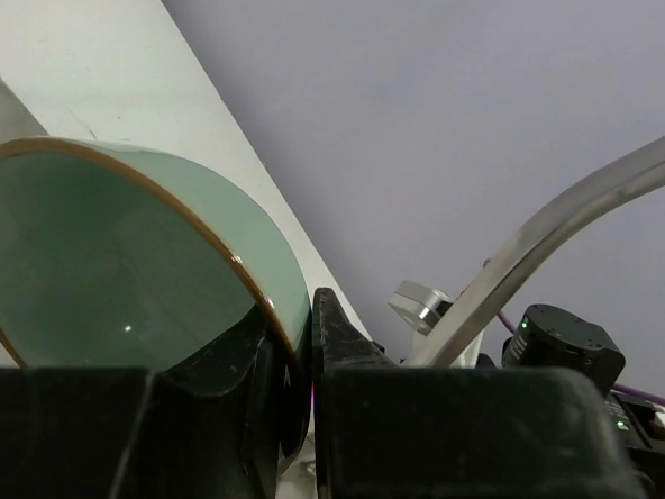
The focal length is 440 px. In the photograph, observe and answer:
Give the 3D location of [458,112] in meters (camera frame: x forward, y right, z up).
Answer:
(0.572, 0.163, 0.176)

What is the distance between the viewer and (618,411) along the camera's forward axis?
0.363 meters

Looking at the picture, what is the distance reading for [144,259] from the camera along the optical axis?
15.4 cm

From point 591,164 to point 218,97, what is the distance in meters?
0.485

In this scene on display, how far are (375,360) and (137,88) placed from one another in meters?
0.406

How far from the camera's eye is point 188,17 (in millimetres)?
586

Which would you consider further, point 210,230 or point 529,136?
point 529,136

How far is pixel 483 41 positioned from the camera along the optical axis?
54.2 cm

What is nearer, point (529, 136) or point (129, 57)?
point (129, 57)

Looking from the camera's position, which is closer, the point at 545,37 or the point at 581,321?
the point at 581,321

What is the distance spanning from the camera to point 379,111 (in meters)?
0.587

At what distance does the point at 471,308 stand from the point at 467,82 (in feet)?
1.457

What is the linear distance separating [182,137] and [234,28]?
0.782ft

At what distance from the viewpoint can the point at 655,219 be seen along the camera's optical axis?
57.7 centimetres

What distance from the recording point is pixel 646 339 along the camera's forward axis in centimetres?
62.8

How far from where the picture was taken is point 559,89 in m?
0.546

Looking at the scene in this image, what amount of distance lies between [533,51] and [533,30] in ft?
0.074

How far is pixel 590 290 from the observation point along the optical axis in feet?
2.031

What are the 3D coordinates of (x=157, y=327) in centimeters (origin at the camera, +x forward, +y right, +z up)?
(16.2, -6.5, -2.9)

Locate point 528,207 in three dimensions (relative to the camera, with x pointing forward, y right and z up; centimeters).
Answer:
(59.7, 26.2, 5.6)

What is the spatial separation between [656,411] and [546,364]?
13.2 cm

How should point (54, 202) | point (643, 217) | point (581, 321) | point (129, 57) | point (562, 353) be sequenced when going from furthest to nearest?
point (643, 217), point (129, 57), point (581, 321), point (562, 353), point (54, 202)

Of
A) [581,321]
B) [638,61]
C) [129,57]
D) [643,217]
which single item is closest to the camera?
[581,321]
